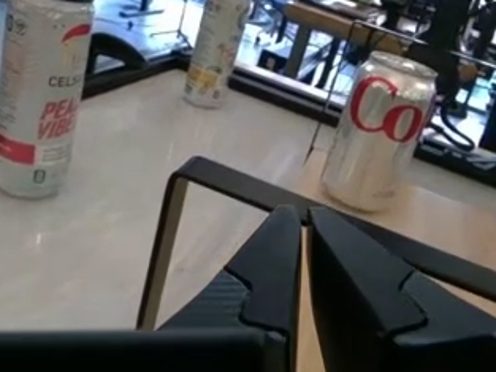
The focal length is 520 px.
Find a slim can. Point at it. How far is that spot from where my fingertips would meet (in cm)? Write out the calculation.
Where the fingertips would meet: at (302, 228), depth ~ 11.0 cm
Slim can: at (227, 5), depth ~ 63.9 cm
Ahead = object depth - fingertip depth = 63.9 - 11.0 = 52.9 cm
Right of the fingertips ~ -4.5 cm
Down from the fingertips ~ -18.6 cm
Straight-line distance = sqrt(ahead**2 + right**2 + down**2) = sqrt(52.9**2 + (-4.5)**2 + (-18.6)**2) = 56.3 cm
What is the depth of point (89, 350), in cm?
3.5
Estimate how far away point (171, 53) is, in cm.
81.5
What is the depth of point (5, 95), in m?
0.374
